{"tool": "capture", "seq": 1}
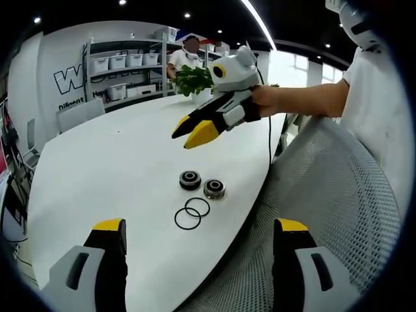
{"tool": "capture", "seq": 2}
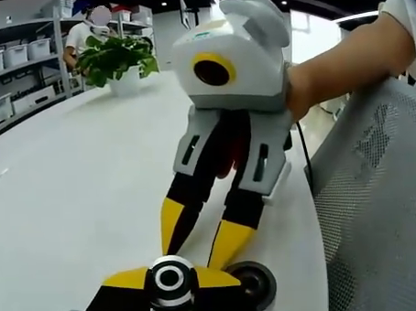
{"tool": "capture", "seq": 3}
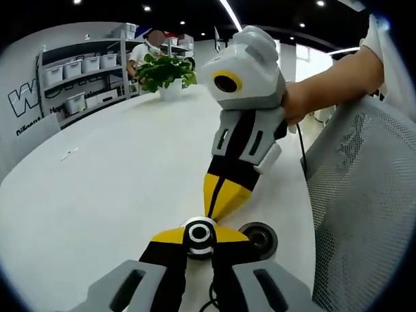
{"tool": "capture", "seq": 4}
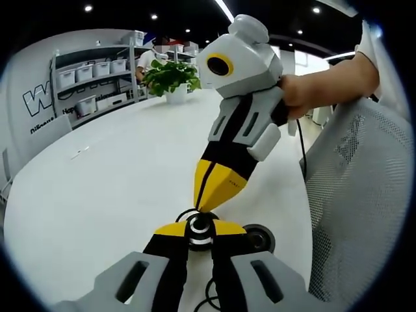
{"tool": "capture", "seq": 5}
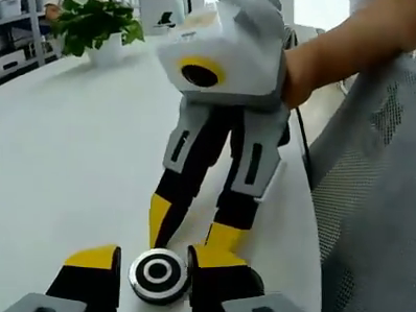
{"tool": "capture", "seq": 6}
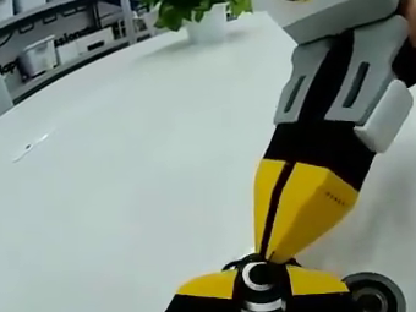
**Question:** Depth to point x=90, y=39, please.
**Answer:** 216.4 cm.

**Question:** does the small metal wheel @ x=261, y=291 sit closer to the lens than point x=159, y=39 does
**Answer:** Yes.

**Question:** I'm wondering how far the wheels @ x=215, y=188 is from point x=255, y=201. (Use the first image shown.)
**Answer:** 9.2 cm.

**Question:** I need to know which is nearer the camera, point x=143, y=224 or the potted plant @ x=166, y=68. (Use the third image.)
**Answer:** Point x=143, y=224.

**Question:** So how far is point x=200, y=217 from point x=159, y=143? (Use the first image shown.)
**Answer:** 29.5 cm.

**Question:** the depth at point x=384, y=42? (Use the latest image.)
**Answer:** 9.1 cm.

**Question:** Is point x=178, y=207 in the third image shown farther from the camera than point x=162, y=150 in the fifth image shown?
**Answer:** No.

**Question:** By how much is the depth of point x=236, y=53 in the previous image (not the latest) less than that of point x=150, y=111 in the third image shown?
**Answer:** 49.6 cm.

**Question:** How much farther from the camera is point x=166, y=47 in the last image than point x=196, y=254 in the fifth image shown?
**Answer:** 79.1 cm.

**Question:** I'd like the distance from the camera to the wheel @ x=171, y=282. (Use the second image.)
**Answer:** 10.6 cm.

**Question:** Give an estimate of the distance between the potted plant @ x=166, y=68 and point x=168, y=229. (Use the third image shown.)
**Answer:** 78.4 cm.

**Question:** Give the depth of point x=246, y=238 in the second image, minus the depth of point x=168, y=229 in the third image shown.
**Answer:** -2.4 cm.

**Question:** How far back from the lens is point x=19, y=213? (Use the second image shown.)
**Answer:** 16.3 cm.

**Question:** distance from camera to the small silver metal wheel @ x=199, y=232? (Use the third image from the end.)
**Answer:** 11.6 cm.

